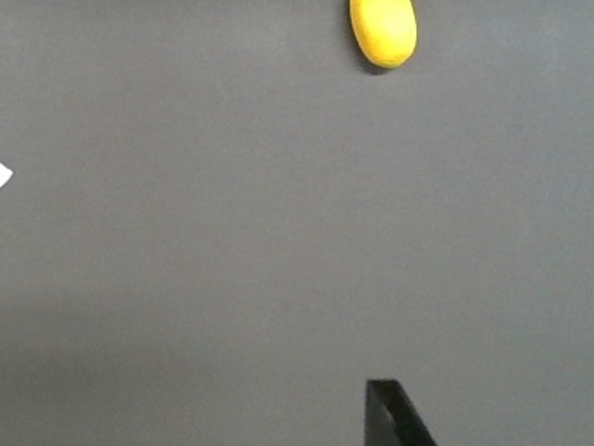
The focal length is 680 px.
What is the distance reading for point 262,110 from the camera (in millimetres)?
569

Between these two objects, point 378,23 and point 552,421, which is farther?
point 552,421

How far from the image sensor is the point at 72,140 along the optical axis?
55.1 centimetres

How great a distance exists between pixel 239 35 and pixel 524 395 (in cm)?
41.2

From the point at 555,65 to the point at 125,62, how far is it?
363mm

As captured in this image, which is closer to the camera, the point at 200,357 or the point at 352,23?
the point at 352,23

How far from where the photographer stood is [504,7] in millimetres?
583

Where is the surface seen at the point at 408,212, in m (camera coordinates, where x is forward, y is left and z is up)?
(0.606, -0.096, 0.010)

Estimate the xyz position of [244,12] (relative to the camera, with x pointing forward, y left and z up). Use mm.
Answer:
(552, 43, 175)

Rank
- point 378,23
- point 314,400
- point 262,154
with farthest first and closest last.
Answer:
point 314,400, point 262,154, point 378,23

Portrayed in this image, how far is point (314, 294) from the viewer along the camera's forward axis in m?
0.612

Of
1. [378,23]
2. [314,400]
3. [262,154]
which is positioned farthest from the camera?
[314,400]

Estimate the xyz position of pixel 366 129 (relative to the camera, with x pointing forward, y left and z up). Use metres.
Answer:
(0.585, -0.058, 0.080)

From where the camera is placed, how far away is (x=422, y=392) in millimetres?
668

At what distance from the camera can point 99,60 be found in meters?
0.541

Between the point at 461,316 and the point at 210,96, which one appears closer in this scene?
the point at 210,96

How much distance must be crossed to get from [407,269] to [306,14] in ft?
0.781

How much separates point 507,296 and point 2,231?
0.445 meters

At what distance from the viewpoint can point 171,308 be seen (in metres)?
0.595

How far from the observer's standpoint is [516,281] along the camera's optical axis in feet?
2.083

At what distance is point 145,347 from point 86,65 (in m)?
0.252

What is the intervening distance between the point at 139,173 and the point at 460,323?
0.313 m

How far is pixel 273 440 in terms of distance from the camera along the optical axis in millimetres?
638
